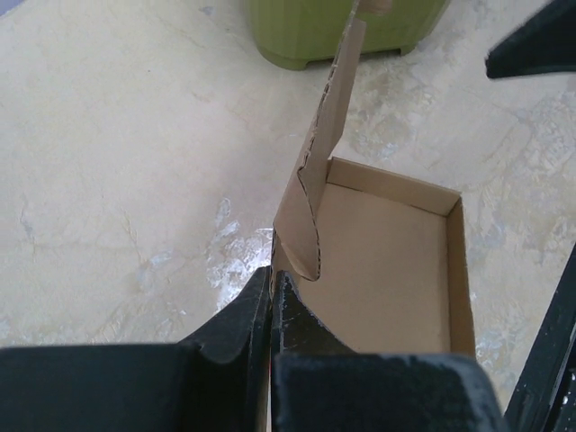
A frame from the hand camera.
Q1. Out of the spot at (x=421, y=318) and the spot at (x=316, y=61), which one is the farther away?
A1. the spot at (x=316, y=61)

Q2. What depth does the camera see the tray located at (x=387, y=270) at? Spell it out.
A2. three hundred twenty millimetres

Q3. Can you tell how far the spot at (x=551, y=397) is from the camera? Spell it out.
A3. three hundred twenty-five millimetres

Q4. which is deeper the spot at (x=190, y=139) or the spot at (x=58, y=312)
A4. the spot at (x=190, y=139)

